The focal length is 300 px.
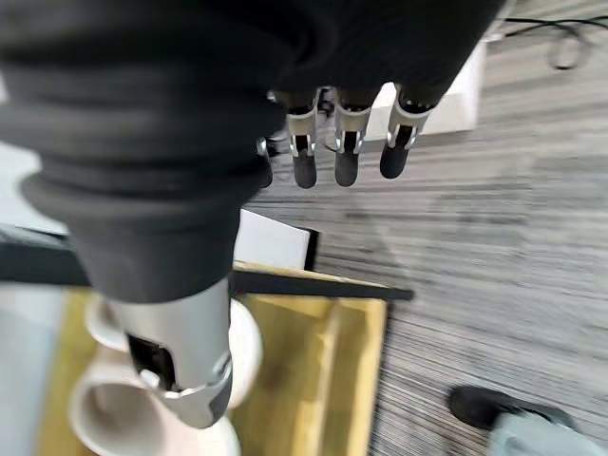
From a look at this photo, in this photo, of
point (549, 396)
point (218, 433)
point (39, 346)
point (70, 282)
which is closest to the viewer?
point (70, 282)

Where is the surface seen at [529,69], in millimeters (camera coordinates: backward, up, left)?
(-557, 324, -448)

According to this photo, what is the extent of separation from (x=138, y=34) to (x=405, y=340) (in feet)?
2.19

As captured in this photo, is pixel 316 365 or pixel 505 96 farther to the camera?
pixel 505 96

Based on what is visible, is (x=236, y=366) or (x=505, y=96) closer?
(x=236, y=366)

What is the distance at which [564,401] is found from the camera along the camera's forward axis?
464 millimetres

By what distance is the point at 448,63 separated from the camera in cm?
7.5

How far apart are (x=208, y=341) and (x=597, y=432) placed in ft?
2.13

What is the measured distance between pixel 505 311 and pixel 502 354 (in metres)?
0.07

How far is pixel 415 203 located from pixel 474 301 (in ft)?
0.73

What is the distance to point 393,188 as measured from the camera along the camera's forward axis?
0.67m

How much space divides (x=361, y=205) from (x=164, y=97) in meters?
0.70

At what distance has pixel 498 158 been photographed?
1.862 ft

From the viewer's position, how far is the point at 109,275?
60 mm

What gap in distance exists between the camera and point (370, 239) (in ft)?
2.26

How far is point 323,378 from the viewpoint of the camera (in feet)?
1.31

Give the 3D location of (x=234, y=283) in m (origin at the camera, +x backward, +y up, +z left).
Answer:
(-0.239, -0.032, 0.044)

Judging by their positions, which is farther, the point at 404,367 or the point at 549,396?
the point at 404,367

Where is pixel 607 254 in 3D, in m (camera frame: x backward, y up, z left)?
(-0.465, -0.017, -0.498)

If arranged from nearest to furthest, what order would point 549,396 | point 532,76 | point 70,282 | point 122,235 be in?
point 122,235
point 70,282
point 549,396
point 532,76

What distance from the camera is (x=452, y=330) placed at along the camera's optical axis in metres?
0.57

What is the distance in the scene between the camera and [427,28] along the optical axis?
0.212 feet

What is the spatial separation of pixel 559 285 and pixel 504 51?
0.45 metres
